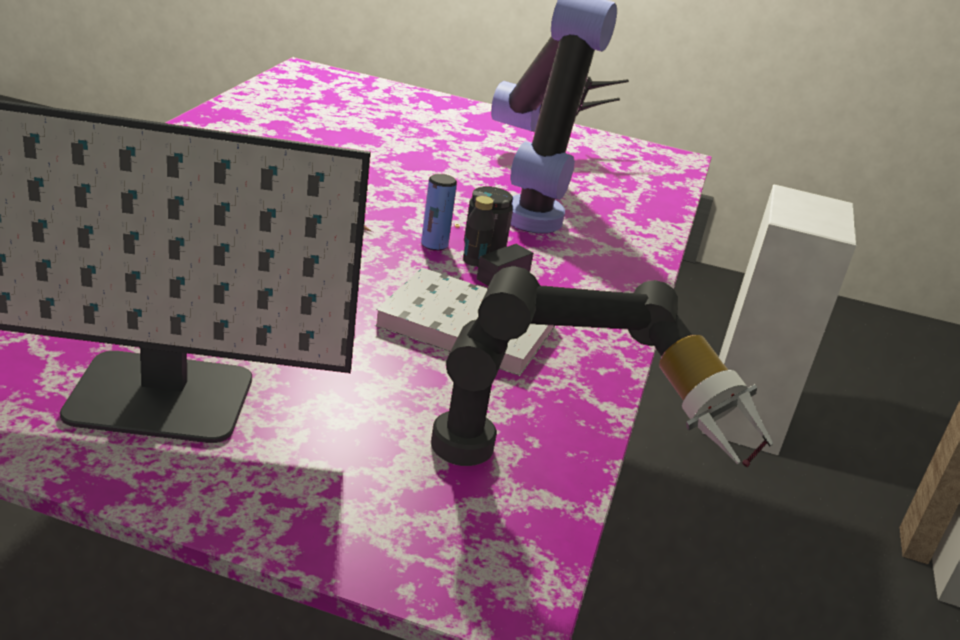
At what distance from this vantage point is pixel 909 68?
11.739 ft

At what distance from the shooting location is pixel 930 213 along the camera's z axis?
12.464ft

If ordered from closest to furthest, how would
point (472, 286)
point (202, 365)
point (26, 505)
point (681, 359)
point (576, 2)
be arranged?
point (26, 505), point (681, 359), point (202, 365), point (472, 286), point (576, 2)

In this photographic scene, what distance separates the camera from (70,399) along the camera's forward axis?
1.29 meters

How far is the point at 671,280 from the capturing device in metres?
1.85

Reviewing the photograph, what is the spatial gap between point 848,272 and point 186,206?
3354mm

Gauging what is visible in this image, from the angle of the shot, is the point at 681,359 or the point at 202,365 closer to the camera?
the point at 681,359

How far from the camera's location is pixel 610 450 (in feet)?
4.51

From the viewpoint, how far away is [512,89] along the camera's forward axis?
2.20 metres

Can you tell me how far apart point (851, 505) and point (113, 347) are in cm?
221.6

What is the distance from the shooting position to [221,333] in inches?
50.20

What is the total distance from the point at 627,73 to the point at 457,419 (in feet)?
9.33

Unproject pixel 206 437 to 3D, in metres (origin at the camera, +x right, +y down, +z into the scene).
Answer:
(-0.349, 0.150, 1.262)

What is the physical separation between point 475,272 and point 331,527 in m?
0.70

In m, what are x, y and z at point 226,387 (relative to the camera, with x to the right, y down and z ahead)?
(-0.347, 0.093, 1.357)

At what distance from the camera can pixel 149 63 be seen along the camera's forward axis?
4.35m

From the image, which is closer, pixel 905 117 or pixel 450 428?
pixel 450 428
